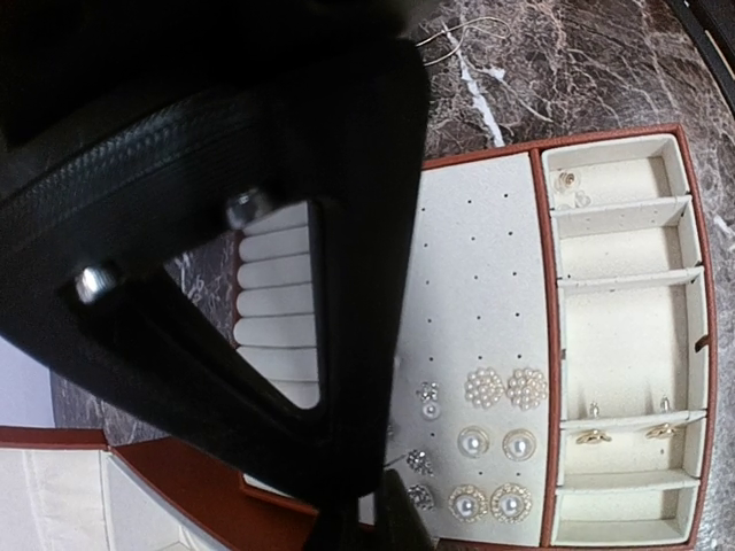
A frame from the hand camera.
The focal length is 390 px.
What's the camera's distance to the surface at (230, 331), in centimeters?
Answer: 23.0 centimeters.
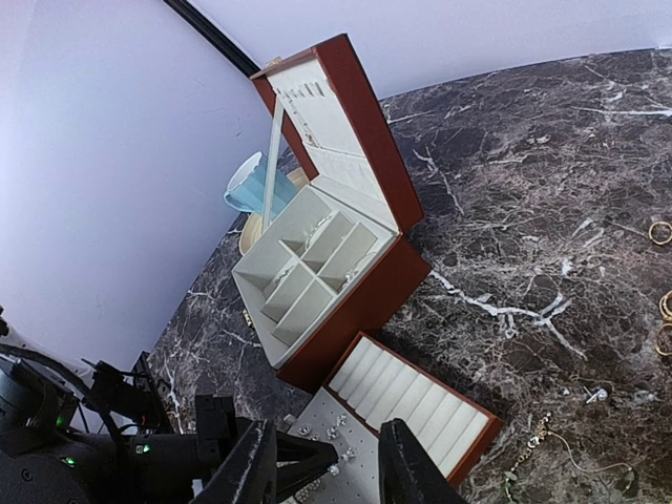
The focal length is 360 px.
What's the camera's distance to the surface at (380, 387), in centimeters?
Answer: 27.5 centimeters.
